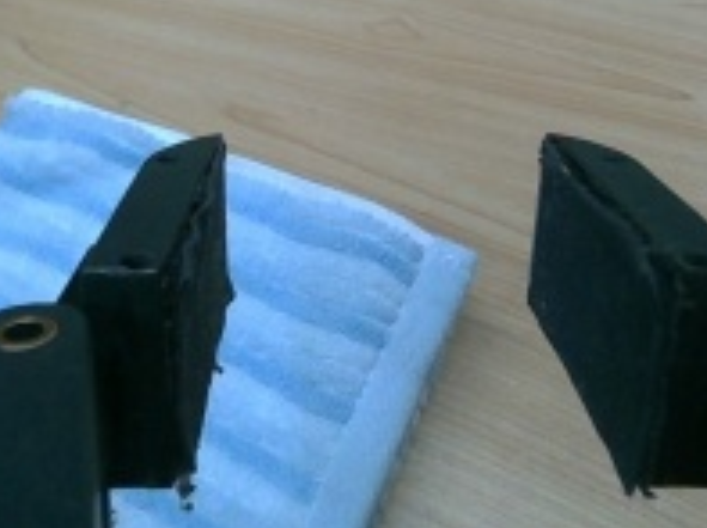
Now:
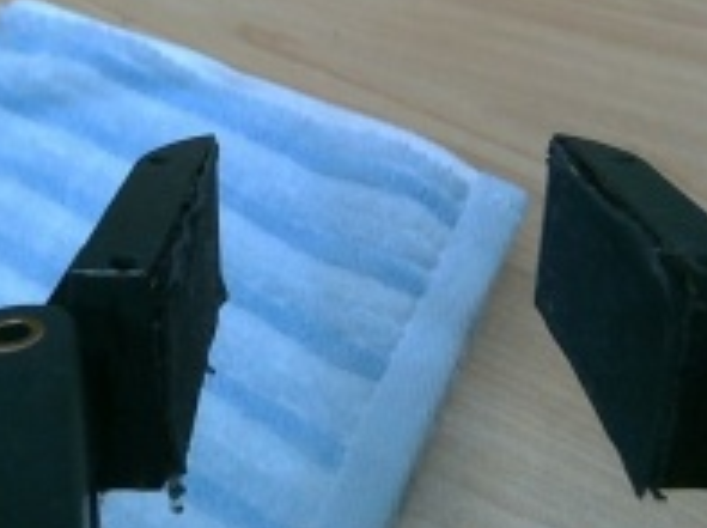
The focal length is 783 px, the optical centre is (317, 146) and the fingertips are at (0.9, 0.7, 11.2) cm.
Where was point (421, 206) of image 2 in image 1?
[381, 268]
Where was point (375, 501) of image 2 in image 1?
out of view
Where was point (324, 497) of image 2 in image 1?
out of view
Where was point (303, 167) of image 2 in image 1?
[281, 235]
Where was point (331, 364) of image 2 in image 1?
[307, 411]
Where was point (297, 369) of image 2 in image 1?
[277, 416]
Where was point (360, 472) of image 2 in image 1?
[331, 505]
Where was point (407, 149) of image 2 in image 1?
[370, 217]
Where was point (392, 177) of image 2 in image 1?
[356, 243]
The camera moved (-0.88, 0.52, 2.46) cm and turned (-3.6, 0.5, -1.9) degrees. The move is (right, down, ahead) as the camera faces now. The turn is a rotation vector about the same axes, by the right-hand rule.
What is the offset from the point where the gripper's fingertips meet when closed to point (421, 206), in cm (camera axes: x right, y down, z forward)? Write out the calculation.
Match in image 1: (381, 268)
Lens distortion: small
With the camera's turn undone = (381, 268) rotated by (3.6, -0.5, 1.9) degrees = (370, 220)
Shift in x = 370 − 421 = -51 px
Pixels from centre = 370 − 317 = 53 px
Depth = (focal length × move right − pixels from centre × move ahead) ÷ shift = (783 × (-0.88) − 53 × 2.46) ÷ (-51) = (-689.04 − 130.38) ÷ (-51) = -819.42 ÷ (-51) = 16.1 cm
Right of the camera = (x − centre x) × depth ÷ focal length = (421 − 317) × 16.1 ÷ 783 = 2.1 cm
Down from the camera = (y − centre y) × depth ÷ focal length = (206 − 146) × 16.1 ÷ 783 = 1.2 cm
Offset = (right, down, depth) − fingertips = (2.1, 1.2, 16.1) − (0.9, 0.7, 11.2) = (1.2, 0.5, 4.9) cm
If I closed now, would that point be between the fingertips? no
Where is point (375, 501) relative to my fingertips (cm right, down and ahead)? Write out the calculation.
Match in image 1: out of view, so can't triangulate
Estimated depth ≈ 13.7 cm
Right of the camera = (x − centre x) × depth ÷ focal length = (375 − 317) × 13.7 ÷ 783 = 1.0 cm
Down from the camera = (y − centre y) × depth ÷ focal length = (501 − 146) × 13.7 ÷ 783 = 6.2 cm
Offset = (right, down, depth) − fingertips = (1.0, 6.2, 13.7) − (0.9, 0.7, 11.2) = (0.1, 5.5, 2.5) cm
If I closed now, would that point be between the fingertips? no
